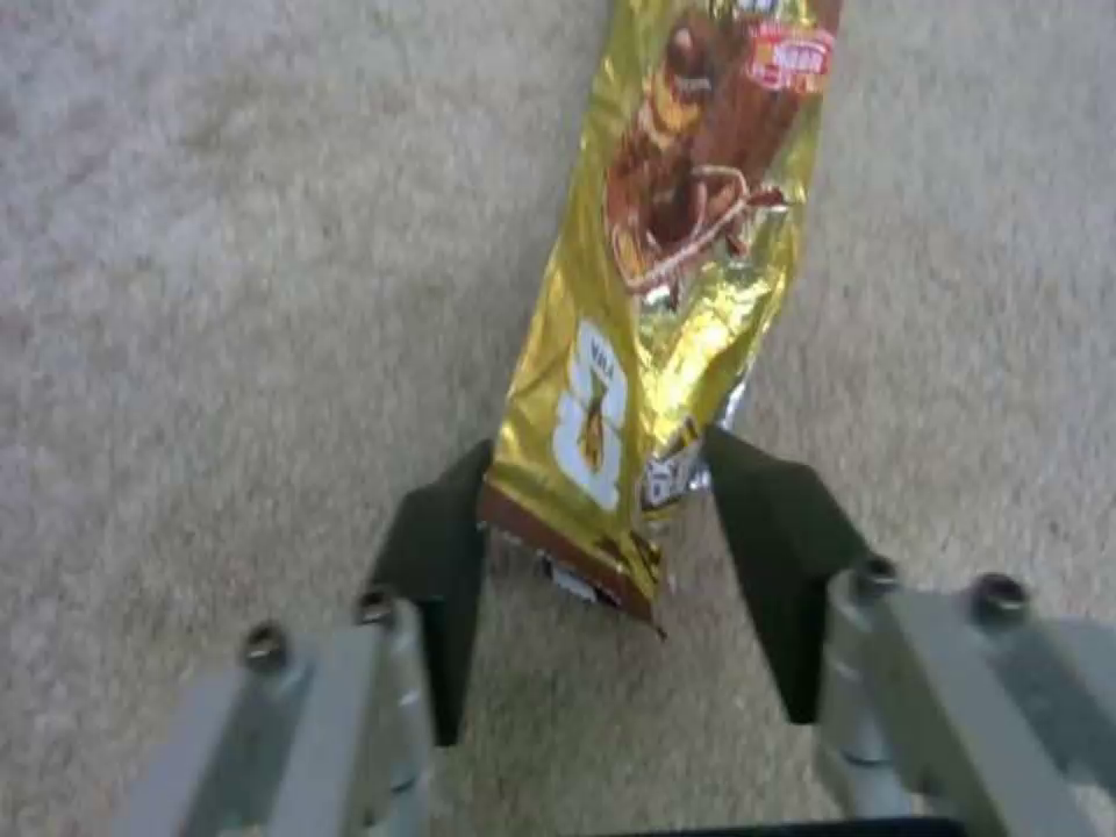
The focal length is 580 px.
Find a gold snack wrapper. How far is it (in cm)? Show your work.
Location: (672, 263)
Opposite edges: (550, 257), (772, 318)
Span in pixels = sqrt((772 - 550)^2 + (318 - 257)^2) = 230 px
Actual span: about 6.1 cm
Depth = focal length * actual span / span in pixels = 580 * 6.1 / 230 = 15.4 cm
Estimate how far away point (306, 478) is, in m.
0.133
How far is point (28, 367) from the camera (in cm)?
12.9
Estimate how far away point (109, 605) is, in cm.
12.0
